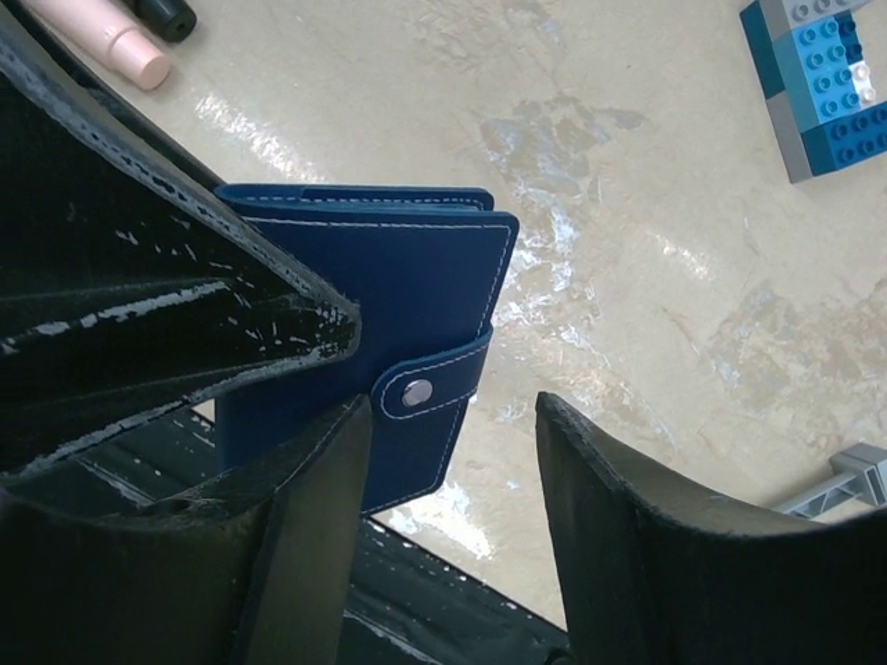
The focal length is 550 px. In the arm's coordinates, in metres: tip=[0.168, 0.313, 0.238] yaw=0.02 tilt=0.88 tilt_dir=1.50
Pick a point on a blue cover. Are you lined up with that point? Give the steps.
Blue cover: at (417, 255)
Spot straight below the gripper: (444, 400)
Error right in the image ≈ -0.009 m
Error up in the image ≈ 0.039 m
Image right, in the arm's axes = (cos(yaw), sin(yaw)) = (cos(0.02), sin(0.02)) = (1.000, 0.020)
Image up, in the arm's axes = (-sin(yaw), cos(yaw)) = (-0.020, 1.000)
Move = error right × image right + error up × image up = -0.009 × (1.000, 0.020) + 0.039 × (-0.020, 1.000) = (-0.010, 0.039) m
Target = tip + move = (0.168, 0.313) + (-0.010, 0.039) = (0.158, 0.352) m
Distance to move = √((-0.010)² + 0.039²) = 0.040 m
Lined up (within 0.02 m)? 0.040 ≥ 0.02, so no
